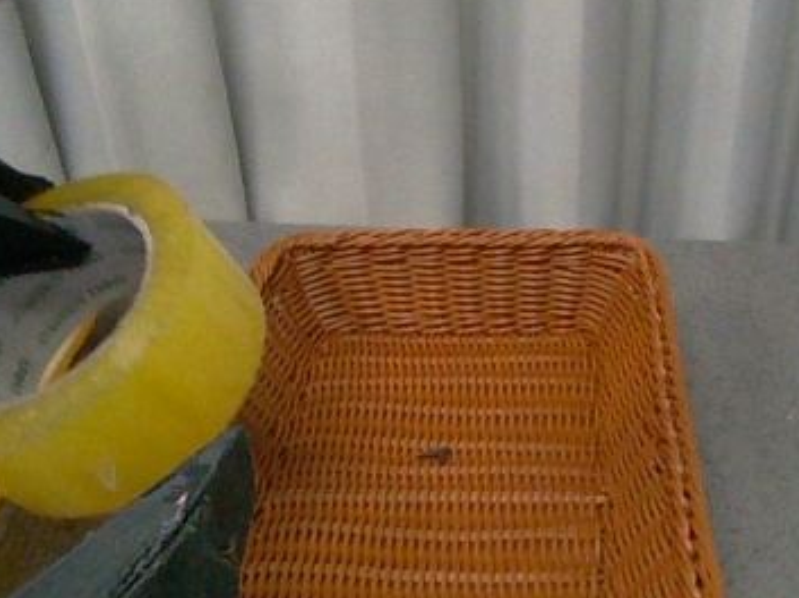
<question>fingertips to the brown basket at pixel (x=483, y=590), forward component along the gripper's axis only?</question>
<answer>195 mm</answer>
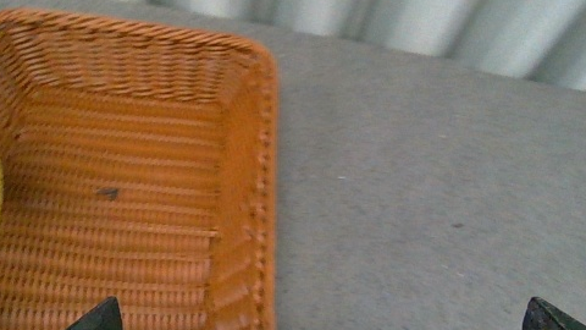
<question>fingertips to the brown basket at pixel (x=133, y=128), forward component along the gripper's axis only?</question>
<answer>318 mm</answer>
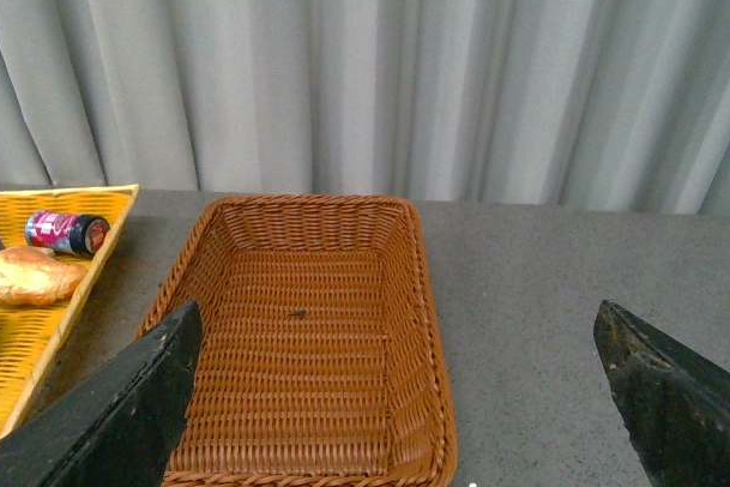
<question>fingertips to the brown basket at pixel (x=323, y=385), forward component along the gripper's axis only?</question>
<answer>196 mm</answer>
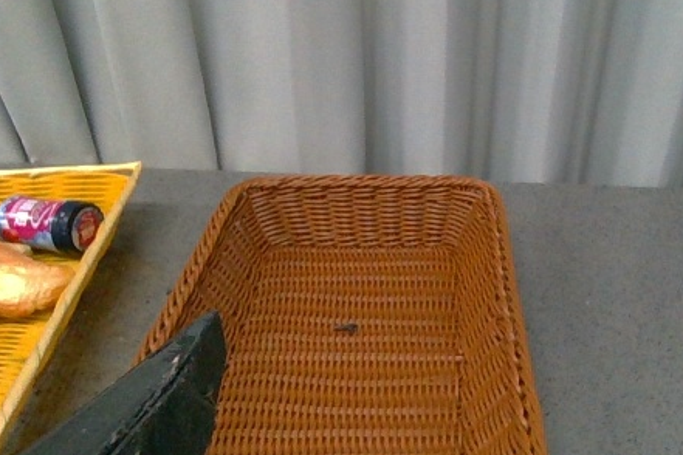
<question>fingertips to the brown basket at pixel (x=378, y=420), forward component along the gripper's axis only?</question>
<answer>197 mm</answer>
